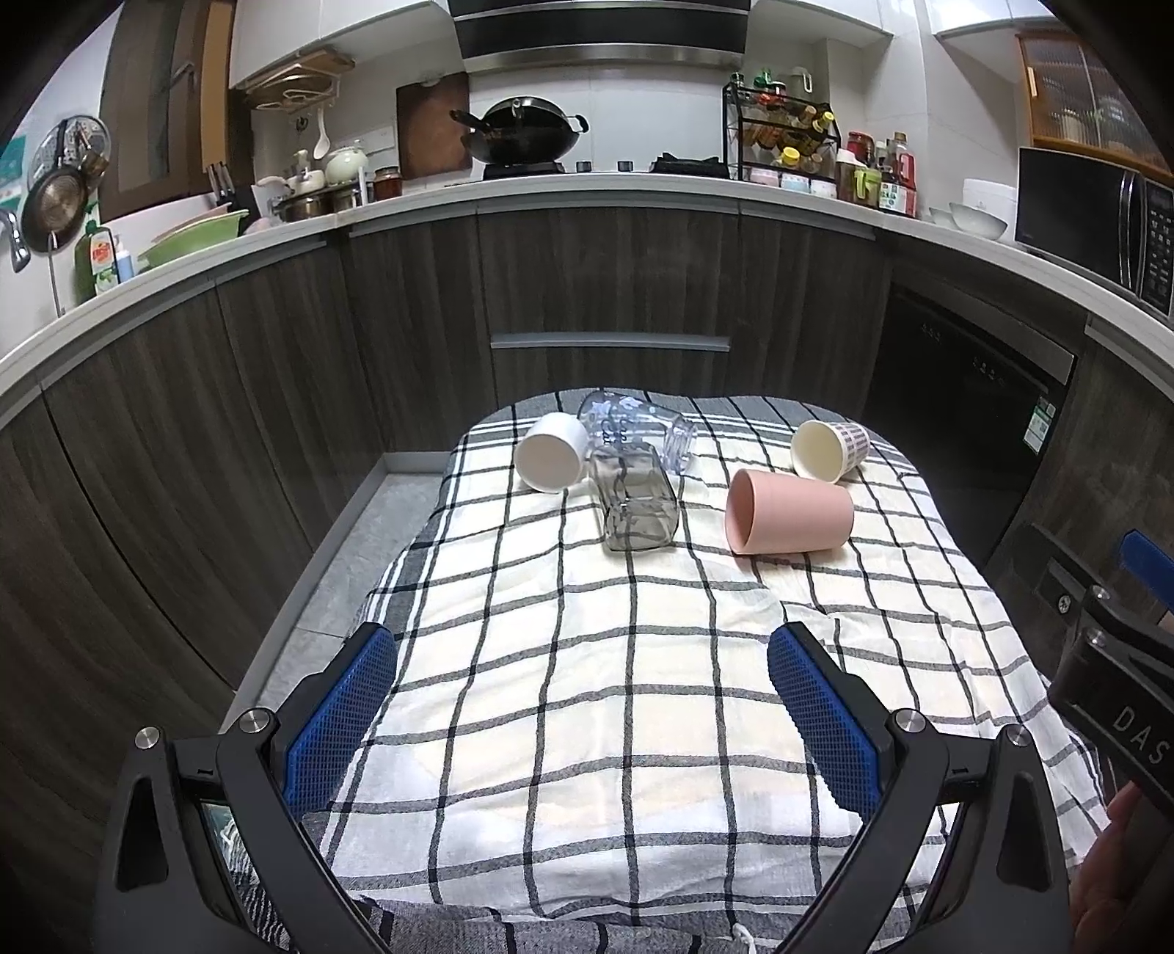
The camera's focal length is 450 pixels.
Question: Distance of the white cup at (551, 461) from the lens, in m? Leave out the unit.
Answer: 0.448

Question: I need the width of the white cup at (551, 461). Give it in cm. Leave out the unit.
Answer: 7.1

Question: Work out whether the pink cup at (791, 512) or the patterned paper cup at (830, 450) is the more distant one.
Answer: patterned paper cup

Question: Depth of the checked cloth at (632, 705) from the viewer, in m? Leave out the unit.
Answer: 0.278

